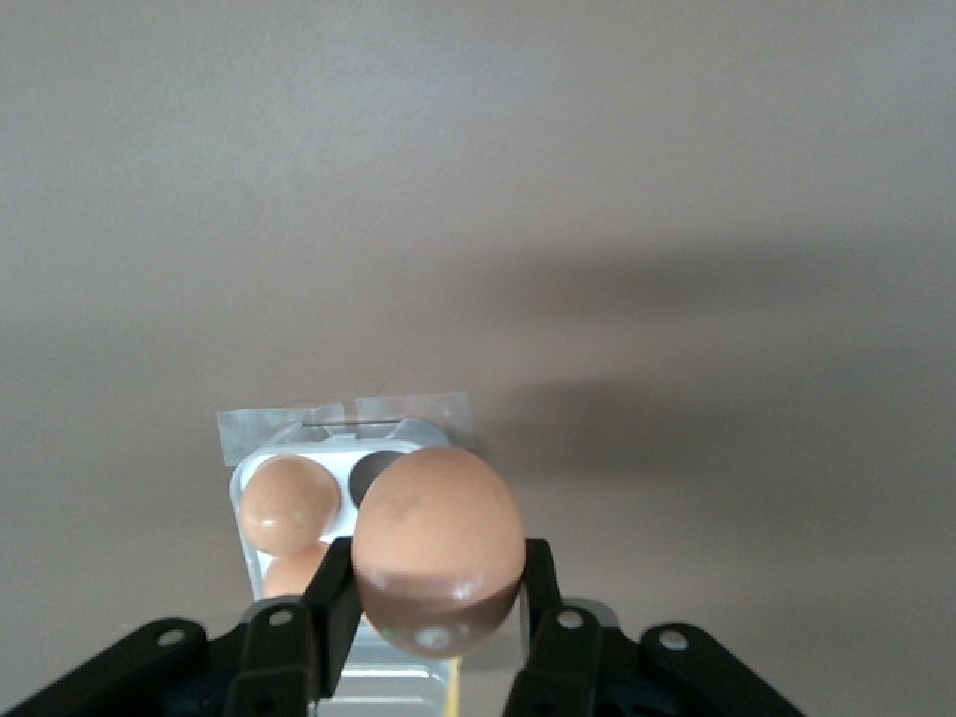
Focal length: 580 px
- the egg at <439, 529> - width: 4.3 centimeters.
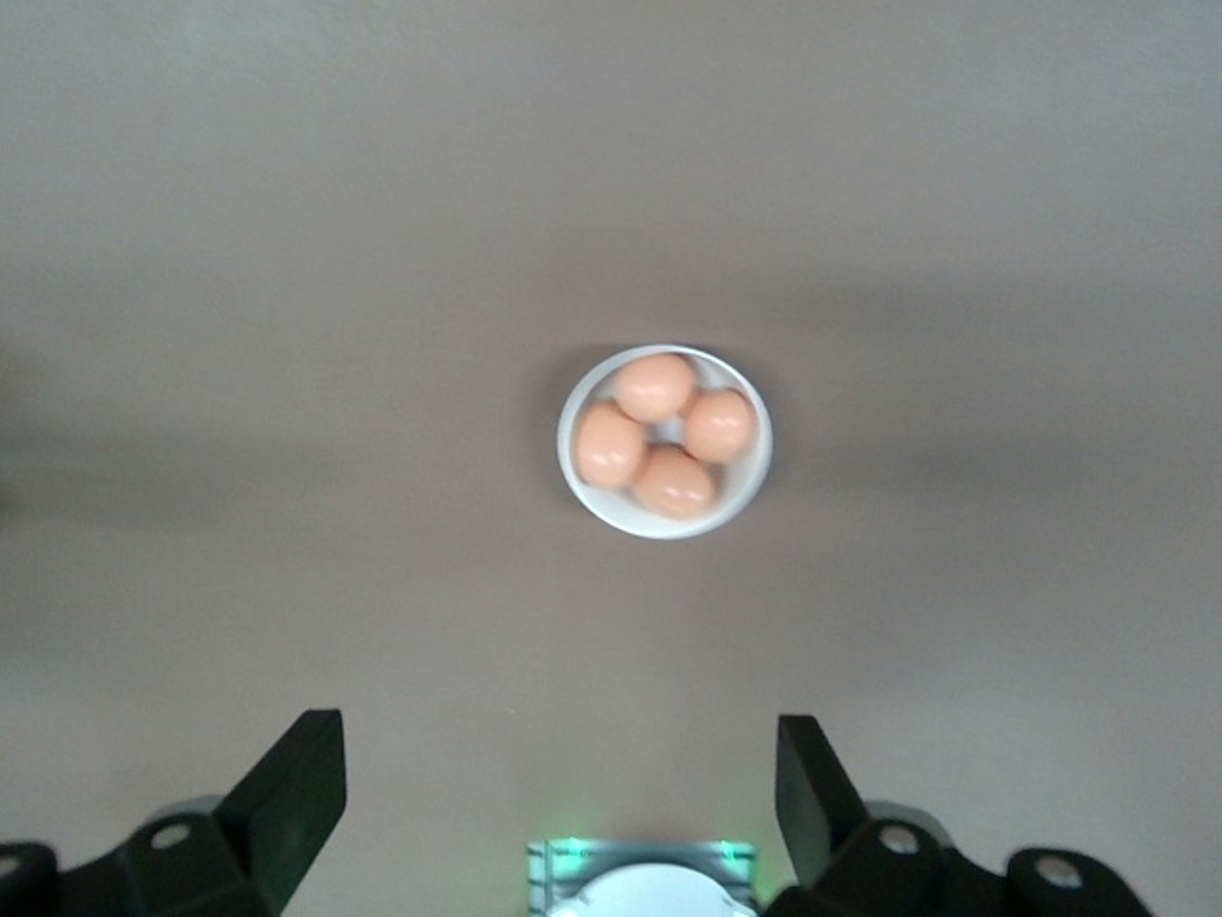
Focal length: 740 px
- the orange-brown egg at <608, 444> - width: 4.0 centimeters.
